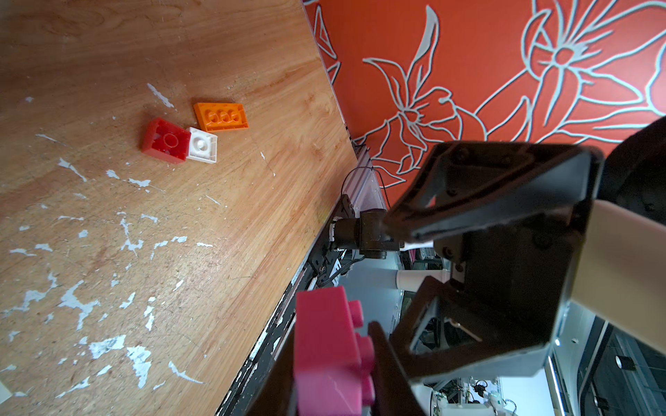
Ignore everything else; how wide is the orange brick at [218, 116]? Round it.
About 3 centimetres.
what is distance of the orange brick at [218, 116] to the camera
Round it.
About 29 centimetres.
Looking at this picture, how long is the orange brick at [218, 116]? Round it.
About 7 centimetres.
